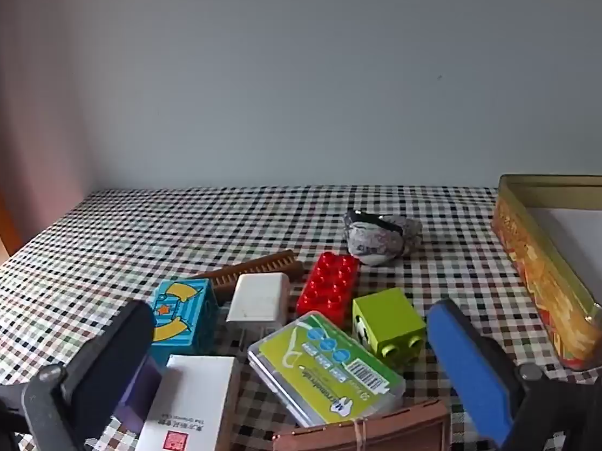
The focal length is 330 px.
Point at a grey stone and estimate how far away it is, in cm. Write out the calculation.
Location: (380, 239)
Opposite edges: (377, 266), (384, 214)
Span in the image = √((384 − 377)² + (266 − 214)²) = 52 px
Real span ≈ 4.3 cm
Depth = focal length × real span / span in the image = 330 × 4.3 / 52 = 27.3 cm
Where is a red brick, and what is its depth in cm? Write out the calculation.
Location: (329, 285)
Opposite edges: (306, 279), (353, 294)
Span in the image = √((353 − 306)² + (294 − 279)²) = 49 px
Real span ≈ 3.4 cm
Depth = focal length × real span / span in the image = 330 × 3.4 / 49 = 22.9 cm
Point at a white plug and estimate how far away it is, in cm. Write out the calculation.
Location: (259, 298)
Opposite edges: (229, 306), (288, 311)
Span in the image = √((288 − 229)² + (311 − 306)²) = 59 px
Real span ≈ 3.9 cm
Depth = focal length × real span / span in the image = 330 × 3.9 / 59 = 21.8 cm
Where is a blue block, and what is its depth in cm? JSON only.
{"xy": [183, 314], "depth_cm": 19.3}
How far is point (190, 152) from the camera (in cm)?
43.3
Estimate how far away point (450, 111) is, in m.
0.332
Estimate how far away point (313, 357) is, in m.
0.161
